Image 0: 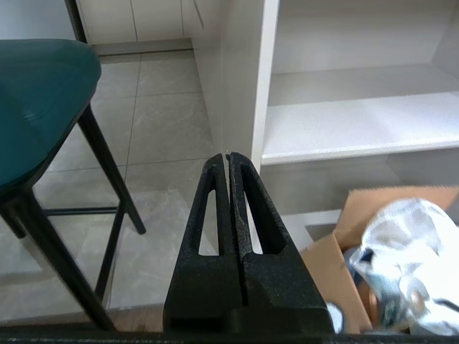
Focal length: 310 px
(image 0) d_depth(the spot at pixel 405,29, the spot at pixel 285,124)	158 millimeters
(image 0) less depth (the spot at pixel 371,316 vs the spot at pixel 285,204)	The spot at pixel 371,316
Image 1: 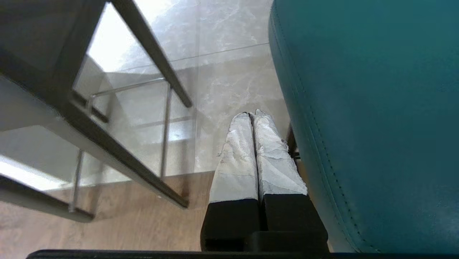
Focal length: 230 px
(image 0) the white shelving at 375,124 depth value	617 millimeters
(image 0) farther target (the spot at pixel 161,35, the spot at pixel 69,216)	The spot at pixel 161,35
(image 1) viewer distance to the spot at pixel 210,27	1221 millimeters
